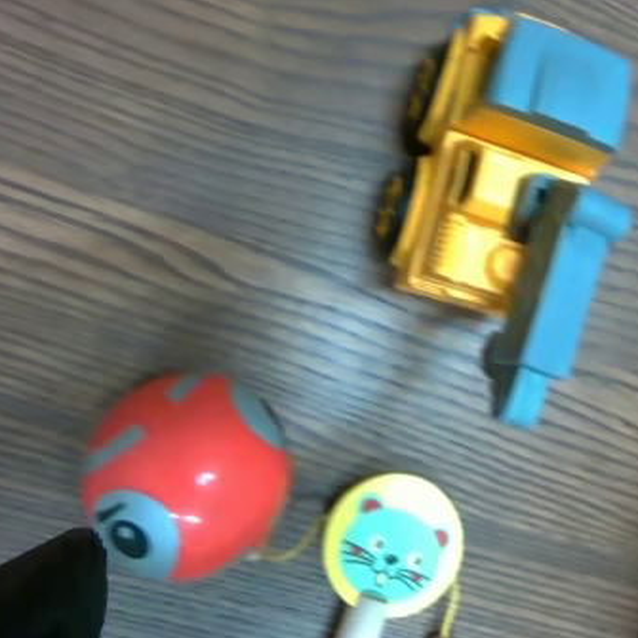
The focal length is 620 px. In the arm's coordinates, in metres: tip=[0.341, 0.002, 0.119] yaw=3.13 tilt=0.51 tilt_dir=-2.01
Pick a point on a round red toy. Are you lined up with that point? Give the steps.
Round red toy: pixel (185, 484)
Spot straight below the gripper: (325, 437)
Error right in the picture ≈ -0.041 m
Error up in the picture ≈ -0.002 m
Picture right, in the arm's axes = (cos(yaw), sin(yaw)) = (cos(3.13), sin(3.13)) = (-1.000, 0.012)
Picture up, in the arm's axes = (-sin(yaw), cos(yaw)) = (-0.012, -1.000)
Move = error right × picture right + error up × picture up = -0.041 × (-1.000, 0.012) + (-0.002) × (-0.012, -1.000) = (0.041, 0.002) m
New position = tip + move = (0.341, 0.002) + (0.041, 0.002) = (0.382, 0.004) m
Length of the move = √(0.041² + 0.002²) = 0.041 m
Lined up (within 0.02 m)? 0.041 ≥ 0.02, so no
